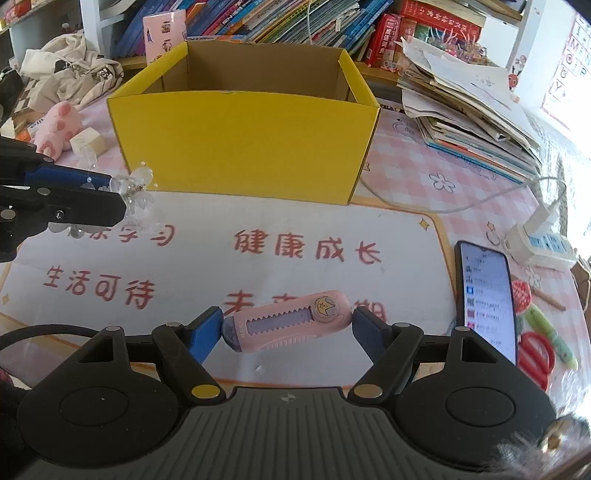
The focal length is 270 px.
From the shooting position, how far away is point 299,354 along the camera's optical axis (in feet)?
0.647

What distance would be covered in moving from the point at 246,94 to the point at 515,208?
1.464ft

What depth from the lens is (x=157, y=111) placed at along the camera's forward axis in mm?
198

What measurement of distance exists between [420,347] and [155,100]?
24.6cm

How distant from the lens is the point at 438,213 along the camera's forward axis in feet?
0.996

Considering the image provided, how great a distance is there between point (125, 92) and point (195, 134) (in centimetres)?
9.3

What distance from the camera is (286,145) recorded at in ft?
0.760

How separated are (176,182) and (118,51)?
1.873 ft

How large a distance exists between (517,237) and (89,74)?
0.831m

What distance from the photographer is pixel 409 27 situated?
1.433 feet

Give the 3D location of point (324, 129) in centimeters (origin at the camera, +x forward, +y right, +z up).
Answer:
(21.5, 3.2, 9.8)

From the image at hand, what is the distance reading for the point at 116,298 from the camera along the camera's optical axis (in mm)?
205

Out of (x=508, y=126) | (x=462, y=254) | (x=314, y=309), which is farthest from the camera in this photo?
(x=508, y=126)

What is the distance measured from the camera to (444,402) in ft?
0.150

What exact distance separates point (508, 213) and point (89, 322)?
21.76 inches

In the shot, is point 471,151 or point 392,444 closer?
point 392,444

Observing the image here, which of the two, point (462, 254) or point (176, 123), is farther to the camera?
point (462, 254)

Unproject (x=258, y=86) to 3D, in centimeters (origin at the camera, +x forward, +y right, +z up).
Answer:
(37.3, -4.4, 24.7)

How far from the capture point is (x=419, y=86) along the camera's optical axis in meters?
0.392

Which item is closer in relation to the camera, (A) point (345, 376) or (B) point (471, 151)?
(A) point (345, 376)

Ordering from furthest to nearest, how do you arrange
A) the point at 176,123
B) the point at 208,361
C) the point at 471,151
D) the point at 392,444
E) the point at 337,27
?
the point at 337,27 → the point at 471,151 → the point at 176,123 → the point at 208,361 → the point at 392,444

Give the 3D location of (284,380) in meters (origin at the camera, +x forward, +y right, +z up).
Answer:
(0.185, -0.002, -0.098)

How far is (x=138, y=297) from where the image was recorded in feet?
0.684
